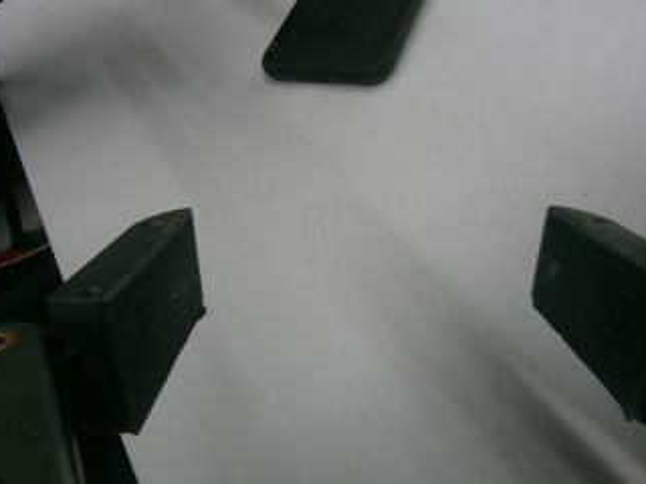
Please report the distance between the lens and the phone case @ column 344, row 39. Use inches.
Its depth is about 9.4 in.
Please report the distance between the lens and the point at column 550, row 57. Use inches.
Its depth is about 7.6 in.
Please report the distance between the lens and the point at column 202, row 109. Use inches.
Its depth is about 10.0 in.
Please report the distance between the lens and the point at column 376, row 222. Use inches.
Its depth is about 7.0 in.
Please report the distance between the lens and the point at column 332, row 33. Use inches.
Its depth is about 9.7 in.
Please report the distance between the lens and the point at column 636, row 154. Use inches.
Its depth is about 6.2 in.
